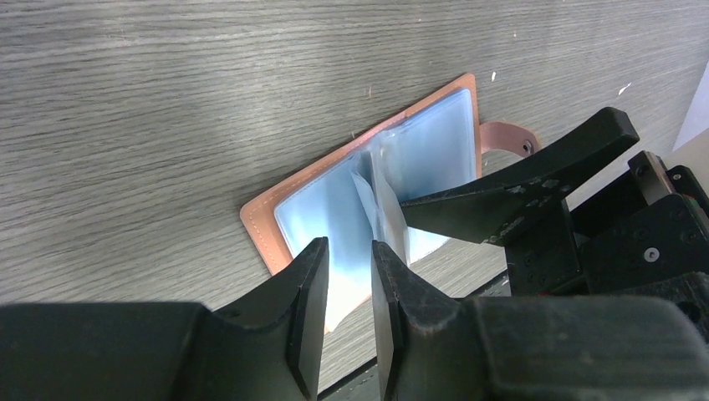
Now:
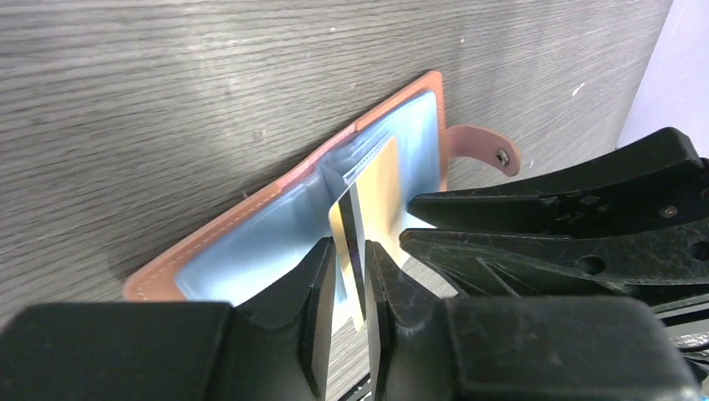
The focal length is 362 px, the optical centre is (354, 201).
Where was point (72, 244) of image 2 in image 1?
[255, 148]
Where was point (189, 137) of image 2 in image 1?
[326, 86]
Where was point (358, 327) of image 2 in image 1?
hidden
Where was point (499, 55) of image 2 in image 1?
[546, 50]
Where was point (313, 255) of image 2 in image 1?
on the gripper
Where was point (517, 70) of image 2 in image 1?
[563, 64]
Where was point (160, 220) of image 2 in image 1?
[302, 143]
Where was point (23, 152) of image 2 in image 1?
[243, 82]
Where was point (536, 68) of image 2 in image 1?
[580, 65]
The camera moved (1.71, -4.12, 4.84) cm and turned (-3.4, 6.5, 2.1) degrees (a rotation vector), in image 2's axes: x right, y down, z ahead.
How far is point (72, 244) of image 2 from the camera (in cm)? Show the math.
Same point in image 1: (255, 148)
Lens distortion: small
Without the rotation = (255, 148) rotated by (3.4, -6.5, -2.1) degrees = (206, 128)
Parallax in x = 206 - 72 = 134 px
Pixels from centre = 206 - 354 = -148 px
Depth = (focal length * move right - pixels from centre * move ahead) / parallax = (362 * 1.71 - (-148) * 4.84) / 134 = (619.02 - (-716.32)) / 134 = 1335.34 / 134 = 10.0 cm
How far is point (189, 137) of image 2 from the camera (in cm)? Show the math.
Same point in image 1: (326, 86)
Lens distortion: small
Without the rotation = (326, 86) rotated by (3.4, -6.5, -2.1) degrees = (278, 62)
Parallax in x = 278 - 189 = 89 px
Pixels from centre = 278 - 354 = -76 px
Depth = (focal length * move right - pixels from centre * move ahead) / parallax = (362 * 1.71 - (-76) * 4.84) / 89 = (619.02 - (-367.84)) / 89 = 986.86 / 89 = 11.1 cm
